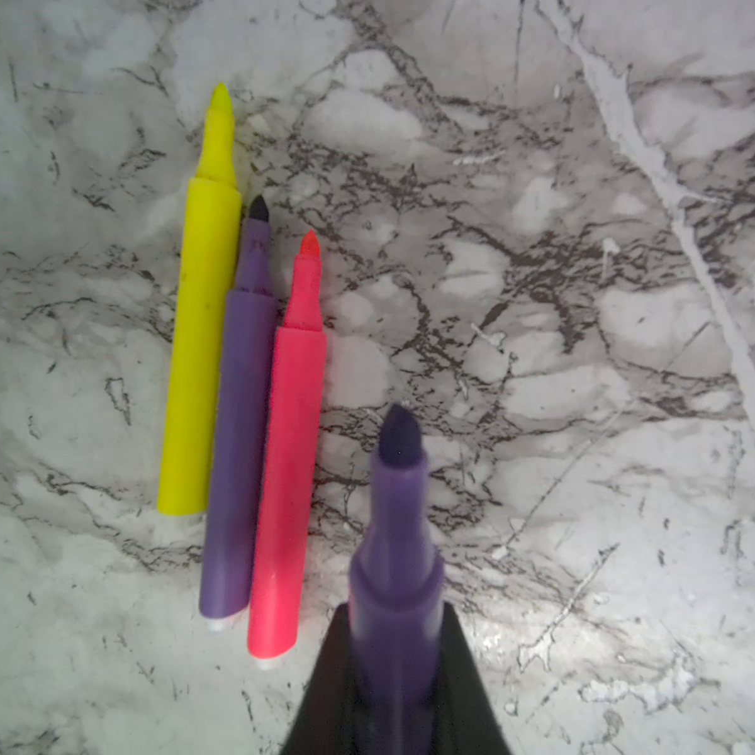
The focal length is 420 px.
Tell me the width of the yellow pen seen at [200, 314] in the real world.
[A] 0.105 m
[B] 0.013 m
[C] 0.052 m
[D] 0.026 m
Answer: [B]
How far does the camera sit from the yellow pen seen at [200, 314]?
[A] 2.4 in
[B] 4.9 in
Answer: [B]
